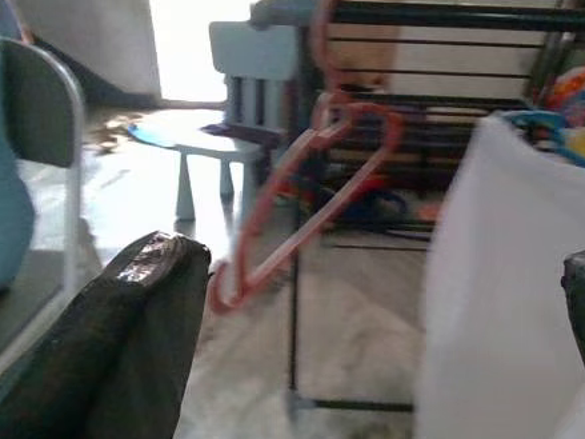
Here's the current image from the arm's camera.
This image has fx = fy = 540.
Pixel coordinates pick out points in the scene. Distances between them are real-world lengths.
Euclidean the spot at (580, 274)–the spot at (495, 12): 360 mm
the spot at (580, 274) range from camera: 92 mm
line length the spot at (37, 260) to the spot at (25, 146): 180 mm
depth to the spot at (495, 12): 396 mm
